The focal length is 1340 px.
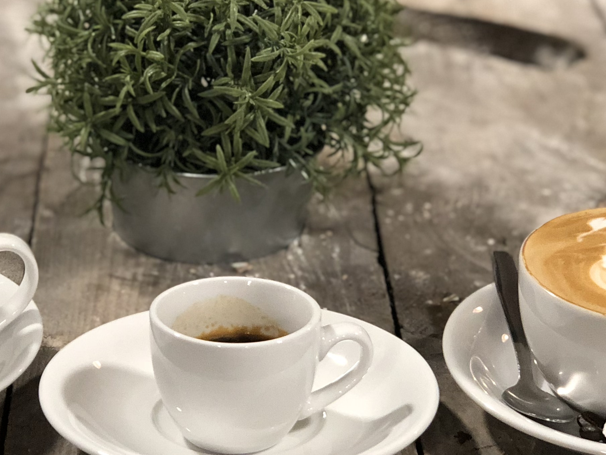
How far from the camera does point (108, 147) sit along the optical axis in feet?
2.99

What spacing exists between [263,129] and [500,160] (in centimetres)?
32

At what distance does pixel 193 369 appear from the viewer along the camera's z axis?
2.25 ft

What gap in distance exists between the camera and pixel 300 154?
0.92m

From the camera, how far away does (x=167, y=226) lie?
94cm

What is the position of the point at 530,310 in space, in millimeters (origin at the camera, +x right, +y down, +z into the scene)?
(128, 47, 765)

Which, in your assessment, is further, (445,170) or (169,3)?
(445,170)

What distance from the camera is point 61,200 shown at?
3.41 ft

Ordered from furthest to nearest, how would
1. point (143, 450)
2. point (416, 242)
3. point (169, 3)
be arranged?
point (416, 242) > point (169, 3) > point (143, 450)

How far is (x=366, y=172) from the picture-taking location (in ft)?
3.59

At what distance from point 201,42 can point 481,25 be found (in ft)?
1.93

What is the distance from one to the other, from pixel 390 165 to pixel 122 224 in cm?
26

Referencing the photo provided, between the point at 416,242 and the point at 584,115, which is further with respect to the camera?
the point at 584,115

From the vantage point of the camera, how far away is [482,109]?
1216 millimetres

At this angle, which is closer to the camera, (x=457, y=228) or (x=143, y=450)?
(x=143, y=450)

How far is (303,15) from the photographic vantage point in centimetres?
87

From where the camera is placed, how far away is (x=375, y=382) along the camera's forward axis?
0.76m

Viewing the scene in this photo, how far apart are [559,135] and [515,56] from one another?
0.64 feet

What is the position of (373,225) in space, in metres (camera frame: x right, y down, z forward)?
(0.05, 0.00, 1.02)

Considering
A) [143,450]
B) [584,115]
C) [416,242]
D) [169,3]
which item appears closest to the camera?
[143,450]

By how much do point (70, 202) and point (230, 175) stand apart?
0.22 m

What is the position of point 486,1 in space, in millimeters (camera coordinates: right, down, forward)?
(194, -239, 1430)

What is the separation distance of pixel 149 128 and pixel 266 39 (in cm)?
10
